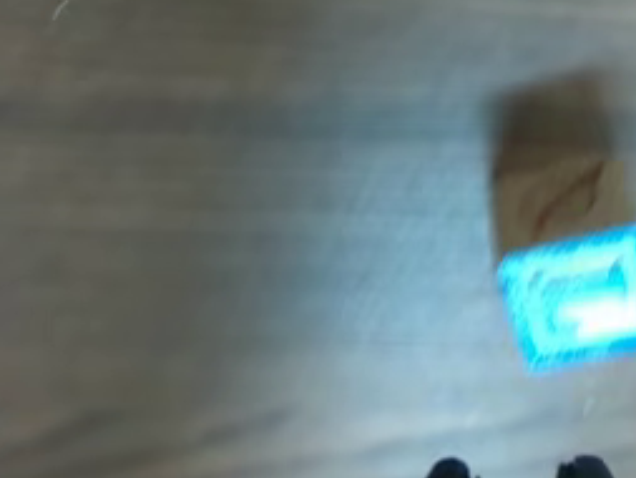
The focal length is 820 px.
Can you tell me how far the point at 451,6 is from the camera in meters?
0.156

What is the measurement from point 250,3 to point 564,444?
0.144 m

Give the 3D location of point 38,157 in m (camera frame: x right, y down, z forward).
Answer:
(-0.057, -0.018, 0.189)

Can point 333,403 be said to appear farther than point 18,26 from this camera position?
Yes

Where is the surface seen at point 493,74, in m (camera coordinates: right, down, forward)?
(0.036, -0.034, 0.163)

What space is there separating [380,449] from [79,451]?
0.082 meters

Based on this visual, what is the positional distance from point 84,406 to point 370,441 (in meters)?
0.075

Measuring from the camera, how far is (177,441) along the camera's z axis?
0.779ft

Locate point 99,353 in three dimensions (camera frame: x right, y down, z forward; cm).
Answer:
(-5.2, 2.8, 22.2)

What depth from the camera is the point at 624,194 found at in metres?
0.158

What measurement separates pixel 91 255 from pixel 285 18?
76 millimetres

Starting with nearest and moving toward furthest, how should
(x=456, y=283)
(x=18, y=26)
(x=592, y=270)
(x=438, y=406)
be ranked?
1. (x=592, y=270)
2. (x=18, y=26)
3. (x=456, y=283)
4. (x=438, y=406)

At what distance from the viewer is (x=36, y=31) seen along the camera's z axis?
0.173 metres

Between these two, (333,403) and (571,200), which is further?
(333,403)

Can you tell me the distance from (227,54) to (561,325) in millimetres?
86

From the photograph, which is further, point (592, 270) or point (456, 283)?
point (456, 283)

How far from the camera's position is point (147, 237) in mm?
199

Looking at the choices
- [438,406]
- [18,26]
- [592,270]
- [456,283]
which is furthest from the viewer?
[438,406]

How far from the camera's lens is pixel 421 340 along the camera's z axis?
0.206 m

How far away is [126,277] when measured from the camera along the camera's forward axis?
0.677ft

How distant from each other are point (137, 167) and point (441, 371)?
3.49 inches

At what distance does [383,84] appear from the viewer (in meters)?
0.168

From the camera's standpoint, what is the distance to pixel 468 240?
0.187 m
